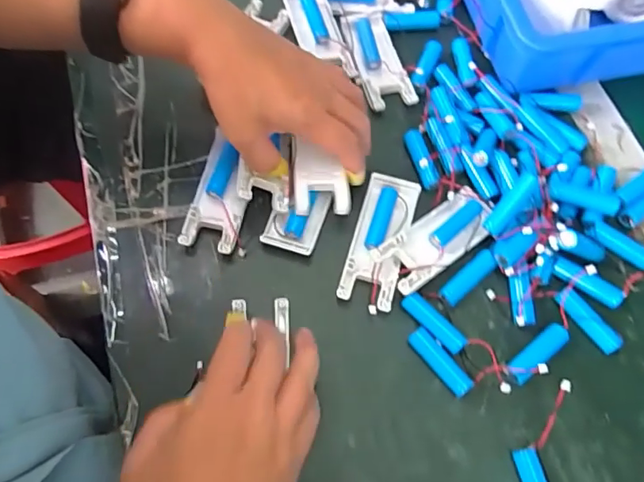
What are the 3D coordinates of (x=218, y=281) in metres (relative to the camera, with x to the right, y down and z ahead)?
(-0.077, 0.030, 0.374)

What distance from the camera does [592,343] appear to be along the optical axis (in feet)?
1.156

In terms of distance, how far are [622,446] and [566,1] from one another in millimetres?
335

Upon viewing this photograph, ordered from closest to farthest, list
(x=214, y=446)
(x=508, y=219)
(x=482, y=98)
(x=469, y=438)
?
(x=214, y=446), (x=469, y=438), (x=508, y=219), (x=482, y=98)

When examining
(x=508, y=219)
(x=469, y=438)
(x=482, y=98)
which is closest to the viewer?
(x=469, y=438)

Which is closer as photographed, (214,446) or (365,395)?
(214,446)

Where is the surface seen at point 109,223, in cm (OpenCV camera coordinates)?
(-16.2, -1.4, 38.1)

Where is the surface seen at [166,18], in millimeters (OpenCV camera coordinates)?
(-94, -134, 302)

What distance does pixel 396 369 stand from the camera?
0.346m

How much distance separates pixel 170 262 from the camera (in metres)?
0.377

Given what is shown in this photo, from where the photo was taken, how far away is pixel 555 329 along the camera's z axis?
0.348 m

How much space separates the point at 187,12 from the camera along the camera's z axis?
305 mm

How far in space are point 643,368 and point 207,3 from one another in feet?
1.251

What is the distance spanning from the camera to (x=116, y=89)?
0.430 metres

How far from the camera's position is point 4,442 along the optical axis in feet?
0.827

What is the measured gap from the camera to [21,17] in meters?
0.304

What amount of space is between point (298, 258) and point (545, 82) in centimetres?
25.8

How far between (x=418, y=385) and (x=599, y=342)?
0.431 feet

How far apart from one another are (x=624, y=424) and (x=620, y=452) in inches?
0.72

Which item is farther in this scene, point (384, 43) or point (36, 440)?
point (384, 43)

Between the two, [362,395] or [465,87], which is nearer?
[362,395]

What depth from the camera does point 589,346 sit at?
35.2cm

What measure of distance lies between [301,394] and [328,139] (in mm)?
172
